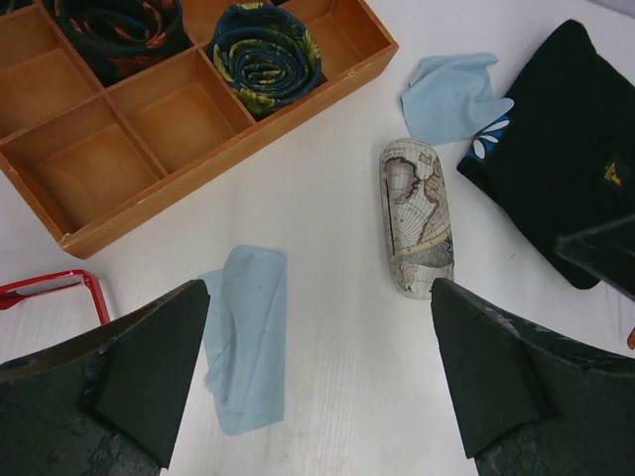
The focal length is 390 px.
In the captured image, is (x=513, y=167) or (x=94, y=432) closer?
(x=94, y=432)

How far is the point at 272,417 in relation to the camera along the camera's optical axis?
1.057 feet

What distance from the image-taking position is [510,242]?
422mm

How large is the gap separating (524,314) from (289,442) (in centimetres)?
27.2

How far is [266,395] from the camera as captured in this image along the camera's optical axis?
1.064 feet

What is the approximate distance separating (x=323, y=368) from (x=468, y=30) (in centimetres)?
43.0

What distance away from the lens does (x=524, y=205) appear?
0.412 meters

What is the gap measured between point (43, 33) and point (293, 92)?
0.208m

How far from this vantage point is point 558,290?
426 mm

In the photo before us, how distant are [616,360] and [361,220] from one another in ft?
1.019

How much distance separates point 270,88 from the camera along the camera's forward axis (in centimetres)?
33.6

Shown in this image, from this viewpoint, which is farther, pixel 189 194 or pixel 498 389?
pixel 189 194

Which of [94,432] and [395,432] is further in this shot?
[395,432]

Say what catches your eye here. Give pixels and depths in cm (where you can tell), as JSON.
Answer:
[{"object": "blue cloth", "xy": [246, 338], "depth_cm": 32.9}, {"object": "red sunglasses", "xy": [55, 286]}]

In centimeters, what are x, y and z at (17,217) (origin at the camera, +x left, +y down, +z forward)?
(24.2, -1.6, 30.2)

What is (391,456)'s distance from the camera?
34.2cm

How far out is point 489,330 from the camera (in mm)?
96

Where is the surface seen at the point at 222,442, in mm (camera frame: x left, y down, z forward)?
(81, 165, 309)
